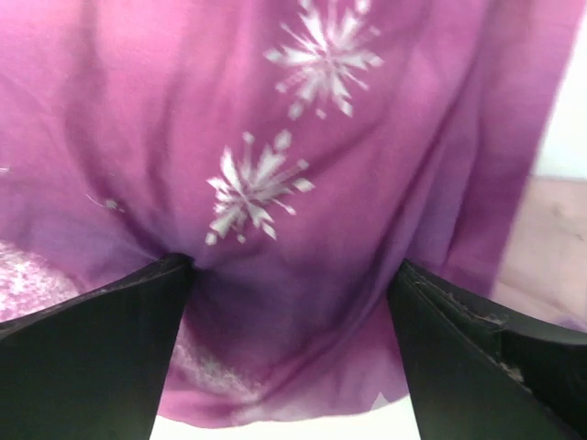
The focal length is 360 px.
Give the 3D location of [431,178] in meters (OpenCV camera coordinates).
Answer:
(0.051, -0.014, 0.131)

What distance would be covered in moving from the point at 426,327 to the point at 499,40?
104 millimetres

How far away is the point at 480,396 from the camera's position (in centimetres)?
7.6

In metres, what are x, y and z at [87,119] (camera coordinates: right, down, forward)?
(-0.074, -0.035, 0.130)

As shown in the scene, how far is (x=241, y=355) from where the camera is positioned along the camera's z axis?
0.151 m

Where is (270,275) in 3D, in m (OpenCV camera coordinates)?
(-0.008, 0.022, 0.138)

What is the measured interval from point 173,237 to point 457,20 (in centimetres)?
12.7

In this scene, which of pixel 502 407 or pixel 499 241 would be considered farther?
pixel 499 241

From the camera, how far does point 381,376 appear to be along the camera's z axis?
6.00 inches

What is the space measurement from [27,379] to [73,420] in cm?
2.1

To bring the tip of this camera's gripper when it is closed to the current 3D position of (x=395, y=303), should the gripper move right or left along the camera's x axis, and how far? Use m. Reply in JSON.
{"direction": "right", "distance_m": 0.041}

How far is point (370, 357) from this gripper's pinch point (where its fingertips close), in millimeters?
54

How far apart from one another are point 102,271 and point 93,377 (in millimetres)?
68

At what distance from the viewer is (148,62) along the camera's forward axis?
0.126 m

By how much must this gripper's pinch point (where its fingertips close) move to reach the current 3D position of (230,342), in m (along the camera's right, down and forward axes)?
(-0.023, 0.034, 0.001)

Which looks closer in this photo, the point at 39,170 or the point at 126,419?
the point at 126,419

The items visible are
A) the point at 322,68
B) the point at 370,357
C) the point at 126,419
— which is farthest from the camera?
the point at 370,357

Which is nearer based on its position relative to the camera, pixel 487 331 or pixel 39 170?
pixel 487 331

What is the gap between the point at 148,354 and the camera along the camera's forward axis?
0.107 metres

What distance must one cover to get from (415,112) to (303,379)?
113 mm

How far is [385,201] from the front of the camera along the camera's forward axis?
5.16 inches

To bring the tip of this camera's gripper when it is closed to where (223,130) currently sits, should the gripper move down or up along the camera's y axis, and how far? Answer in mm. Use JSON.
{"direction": "up", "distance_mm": 49}

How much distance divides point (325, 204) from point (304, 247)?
0.057 feet

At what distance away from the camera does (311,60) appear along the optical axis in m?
0.123

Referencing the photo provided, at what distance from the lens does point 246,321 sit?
14.8 cm

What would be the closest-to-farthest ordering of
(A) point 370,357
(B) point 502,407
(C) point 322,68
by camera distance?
(B) point 502,407
(C) point 322,68
(A) point 370,357

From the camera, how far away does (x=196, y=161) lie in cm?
13.1
